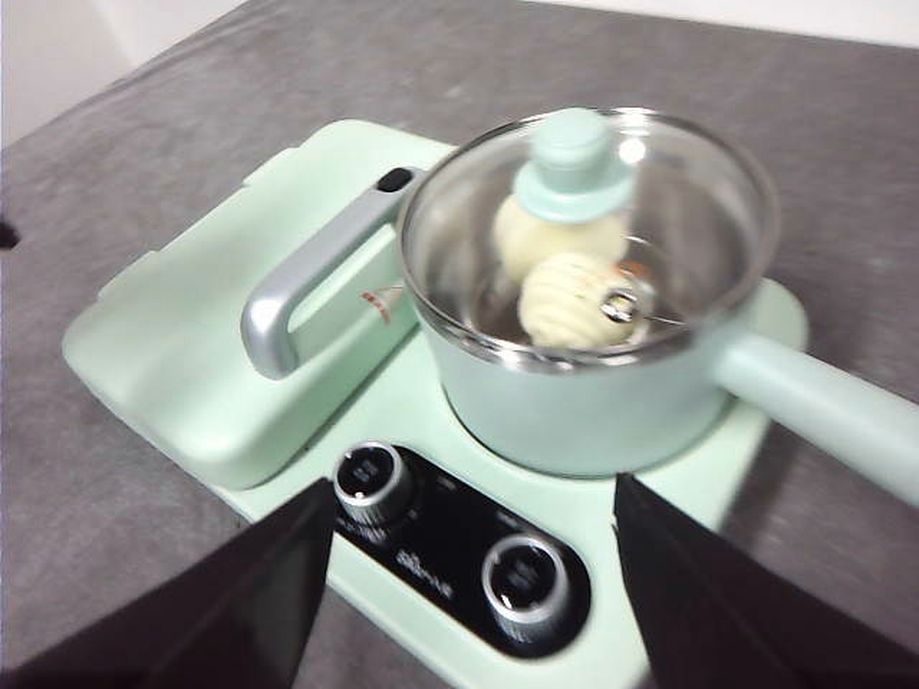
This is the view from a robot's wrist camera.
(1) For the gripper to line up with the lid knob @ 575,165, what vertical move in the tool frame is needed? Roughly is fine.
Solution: 5 centimeters up
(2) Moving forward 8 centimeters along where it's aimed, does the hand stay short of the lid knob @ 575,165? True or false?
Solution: True
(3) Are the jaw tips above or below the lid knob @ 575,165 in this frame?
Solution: Below
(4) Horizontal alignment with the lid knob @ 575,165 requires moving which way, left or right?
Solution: Right
